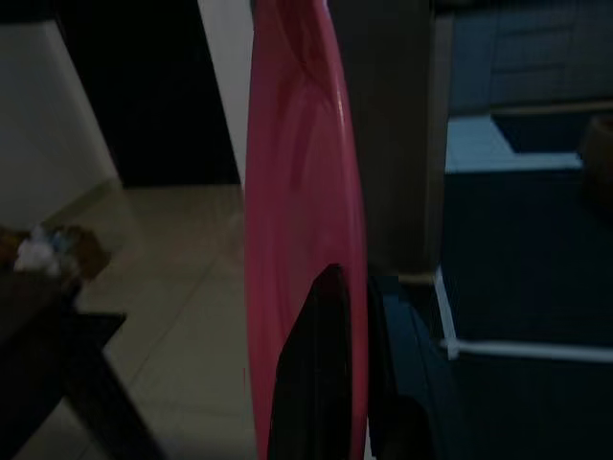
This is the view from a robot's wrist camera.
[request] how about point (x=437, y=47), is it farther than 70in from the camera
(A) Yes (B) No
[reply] B
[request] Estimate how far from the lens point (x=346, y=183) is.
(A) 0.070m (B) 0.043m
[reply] A
